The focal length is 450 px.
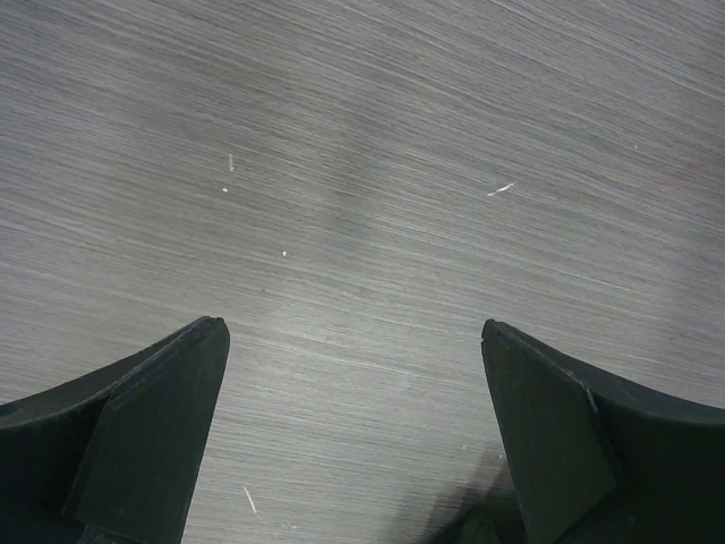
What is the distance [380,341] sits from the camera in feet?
1.064

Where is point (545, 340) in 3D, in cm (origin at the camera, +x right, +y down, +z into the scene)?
(14.3, 5.2, 34.9)

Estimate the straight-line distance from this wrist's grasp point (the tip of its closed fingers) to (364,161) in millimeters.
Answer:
175

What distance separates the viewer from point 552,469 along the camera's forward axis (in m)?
0.097

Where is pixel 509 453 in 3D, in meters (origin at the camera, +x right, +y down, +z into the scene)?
(0.041, 0.051, 0.125)

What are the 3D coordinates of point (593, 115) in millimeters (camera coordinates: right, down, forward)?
(167, -116, 320)

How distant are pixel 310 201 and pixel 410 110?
90 mm

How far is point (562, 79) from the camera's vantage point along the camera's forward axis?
0.311 m

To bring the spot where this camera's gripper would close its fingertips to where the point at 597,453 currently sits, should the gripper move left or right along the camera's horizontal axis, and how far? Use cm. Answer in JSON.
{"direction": "right", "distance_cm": 4.5}

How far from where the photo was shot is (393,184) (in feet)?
0.997

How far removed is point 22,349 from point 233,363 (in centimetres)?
13.2

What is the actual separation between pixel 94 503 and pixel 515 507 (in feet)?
1.254

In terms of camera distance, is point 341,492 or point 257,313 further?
point 341,492

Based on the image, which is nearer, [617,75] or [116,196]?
[116,196]

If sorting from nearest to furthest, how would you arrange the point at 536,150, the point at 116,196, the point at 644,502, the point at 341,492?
the point at 644,502 < the point at 116,196 < the point at 536,150 < the point at 341,492

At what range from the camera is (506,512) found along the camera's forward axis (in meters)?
0.375

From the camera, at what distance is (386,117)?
0.294m

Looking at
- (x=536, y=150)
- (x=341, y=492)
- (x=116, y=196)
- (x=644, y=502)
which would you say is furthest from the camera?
(x=341, y=492)

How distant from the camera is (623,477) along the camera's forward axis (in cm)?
7.1

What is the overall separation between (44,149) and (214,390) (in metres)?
0.220

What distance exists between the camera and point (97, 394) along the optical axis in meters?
0.081

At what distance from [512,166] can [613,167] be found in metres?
0.083

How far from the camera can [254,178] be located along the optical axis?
0.287m

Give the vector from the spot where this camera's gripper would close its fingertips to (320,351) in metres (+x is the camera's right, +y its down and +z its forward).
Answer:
(-0.028, 0.037, 0.168)

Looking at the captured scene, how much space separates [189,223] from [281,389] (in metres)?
0.130

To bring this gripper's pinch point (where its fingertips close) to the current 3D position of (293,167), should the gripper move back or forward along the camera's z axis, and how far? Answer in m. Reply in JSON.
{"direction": "forward", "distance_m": 0.141}

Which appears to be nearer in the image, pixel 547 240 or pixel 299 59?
pixel 299 59
